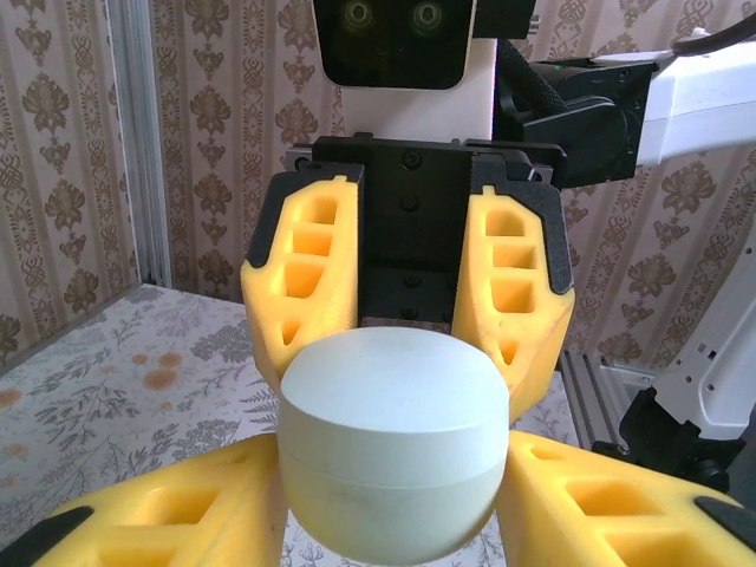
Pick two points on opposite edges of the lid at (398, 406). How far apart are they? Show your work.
Real size ≈ 3.5 cm
Edges: (281, 400), (508, 413)
Size in the image = √((508 - 281)² + (413 - 400)²) = 227 px
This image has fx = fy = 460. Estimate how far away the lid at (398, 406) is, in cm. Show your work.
Distance from the camera = focal length · real size / size in the image = 460 · 3.5 / 227 = 7.1 cm
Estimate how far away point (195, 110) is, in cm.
71.7
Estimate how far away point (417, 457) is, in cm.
6.2
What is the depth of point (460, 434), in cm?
6.3
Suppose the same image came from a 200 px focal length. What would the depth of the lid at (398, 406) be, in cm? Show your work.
Distance from the camera = focal length · real size / size in the image = 200 · 3.5 / 227 = 3.1 cm
